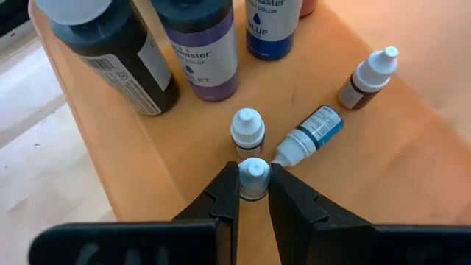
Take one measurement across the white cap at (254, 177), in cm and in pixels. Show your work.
Real size ~ 1.9 cm
Endpoints: (254, 157), (256, 199)
Apparent size = sqrt((256 - 254)**2 + (199 - 157)**2) = 42 px
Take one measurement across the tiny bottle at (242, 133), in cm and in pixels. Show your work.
Real size ~ 1.7 cm
Endpoints: (230, 133), (264, 133)
Apparent size = 264 - 230 = 34 px
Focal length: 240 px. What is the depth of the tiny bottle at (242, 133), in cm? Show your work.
Distance from the camera = focal length * real size / apparent size = 240 * 1.7 / 34 = 12.0 cm
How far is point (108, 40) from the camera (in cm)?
9.6
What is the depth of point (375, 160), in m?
0.14
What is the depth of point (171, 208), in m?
0.14
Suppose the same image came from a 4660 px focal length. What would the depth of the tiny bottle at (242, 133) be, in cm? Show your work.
Distance from the camera = focal length * real size / apparent size = 4660 * 1.7 / 34 = 233.0 cm
